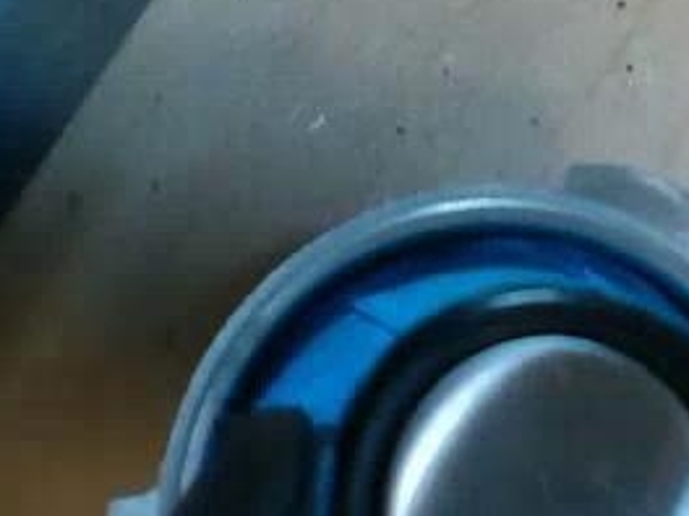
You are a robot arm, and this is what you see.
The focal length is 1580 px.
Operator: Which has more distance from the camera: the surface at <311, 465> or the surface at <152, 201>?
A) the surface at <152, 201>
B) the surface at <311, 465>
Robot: A
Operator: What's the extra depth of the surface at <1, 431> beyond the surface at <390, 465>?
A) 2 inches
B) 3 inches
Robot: B
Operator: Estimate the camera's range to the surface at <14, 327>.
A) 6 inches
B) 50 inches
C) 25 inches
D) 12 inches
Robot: A
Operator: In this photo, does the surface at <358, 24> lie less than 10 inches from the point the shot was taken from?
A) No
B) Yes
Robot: B
